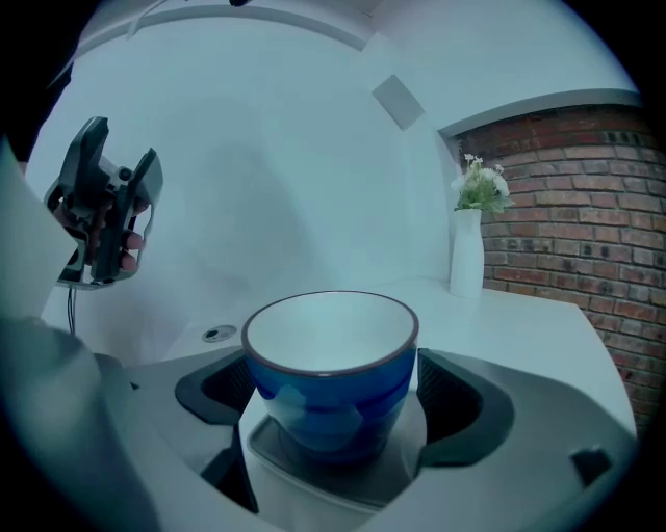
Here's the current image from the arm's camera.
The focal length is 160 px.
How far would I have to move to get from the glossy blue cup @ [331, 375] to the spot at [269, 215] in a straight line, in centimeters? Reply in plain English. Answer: As the crow flies, the glossy blue cup @ [331, 375] to the spot at [269, 215] is 40.2 centimeters.
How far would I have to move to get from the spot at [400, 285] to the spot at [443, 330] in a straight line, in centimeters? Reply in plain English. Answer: As the crow flies, the spot at [400, 285] to the spot at [443, 330] is 30.3 centimeters.
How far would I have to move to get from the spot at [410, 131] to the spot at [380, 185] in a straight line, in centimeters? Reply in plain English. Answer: As the crow flies, the spot at [410, 131] to the spot at [380, 185] is 33.2 centimeters.
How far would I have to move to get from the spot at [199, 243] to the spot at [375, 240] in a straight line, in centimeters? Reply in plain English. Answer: As the crow flies, the spot at [199, 243] to the spot at [375, 240] is 51.2 centimeters.
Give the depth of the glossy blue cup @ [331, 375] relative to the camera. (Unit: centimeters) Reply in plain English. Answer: From the viewpoint of this photo, the glossy blue cup @ [331, 375] is 3.8 centimeters away.
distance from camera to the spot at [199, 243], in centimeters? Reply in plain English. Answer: The camera sees the spot at [199, 243] at a depth of 30.3 centimeters.
